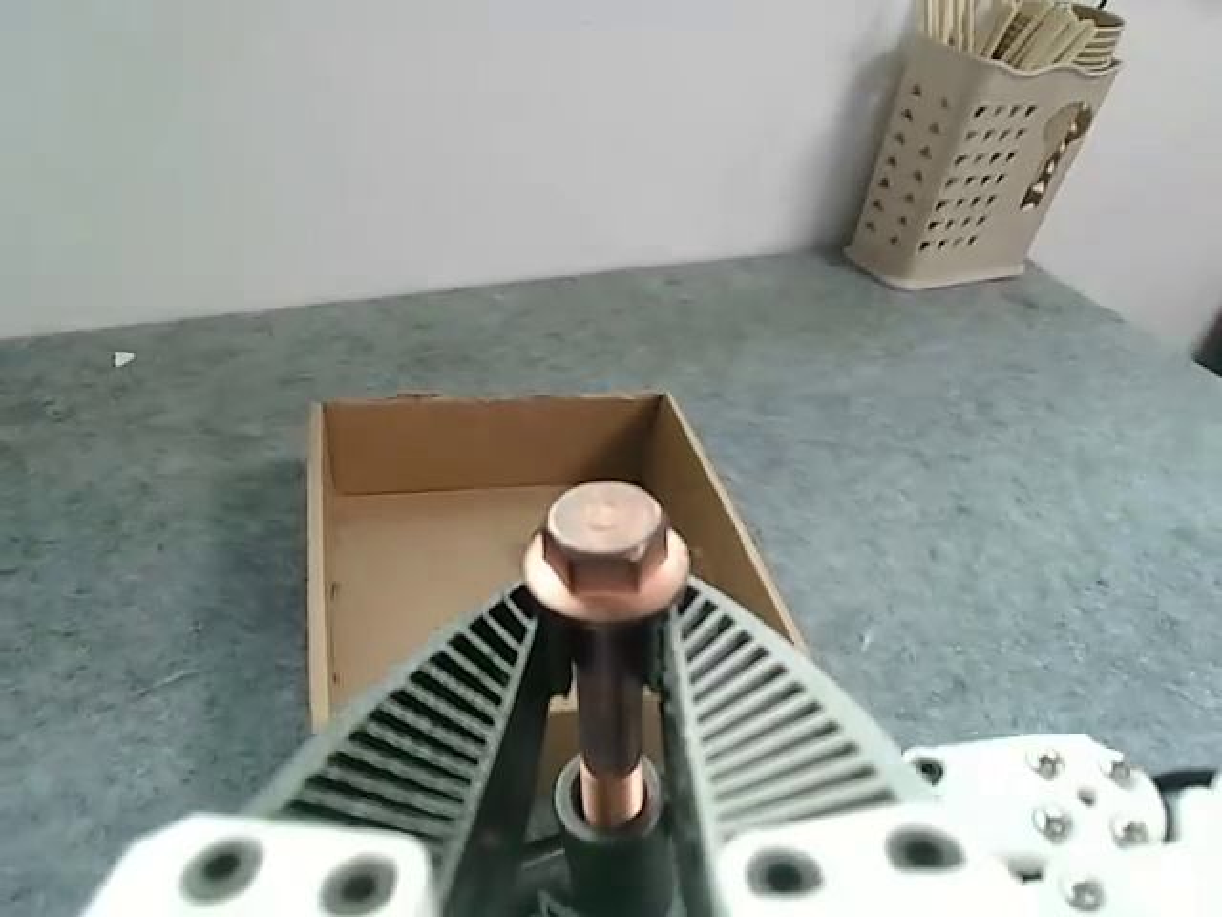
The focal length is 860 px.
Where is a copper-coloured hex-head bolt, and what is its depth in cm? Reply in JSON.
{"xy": [604, 564], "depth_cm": 10.9}
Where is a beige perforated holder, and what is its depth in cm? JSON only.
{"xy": [982, 142], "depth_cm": 62.4}
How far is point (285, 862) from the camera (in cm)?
7.3
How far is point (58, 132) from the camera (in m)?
0.379
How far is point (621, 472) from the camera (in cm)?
40.9
